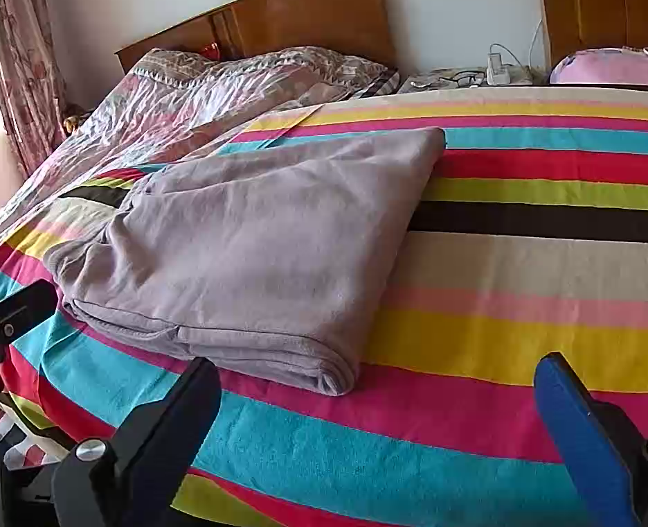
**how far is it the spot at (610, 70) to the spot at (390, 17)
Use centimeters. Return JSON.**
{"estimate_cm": 94.1}

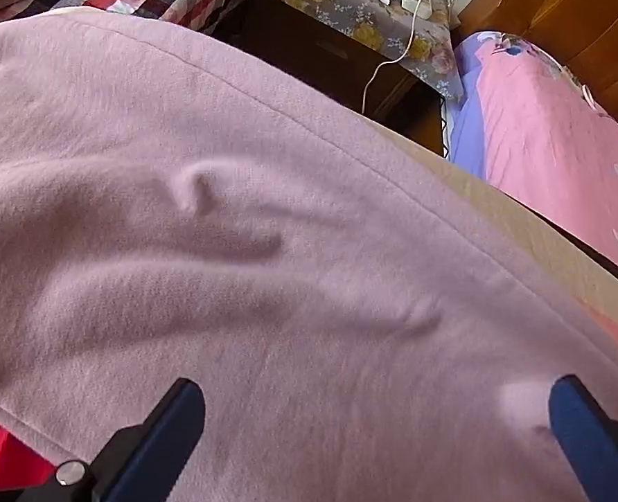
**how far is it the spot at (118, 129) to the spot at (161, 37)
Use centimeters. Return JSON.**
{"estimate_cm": 9.9}

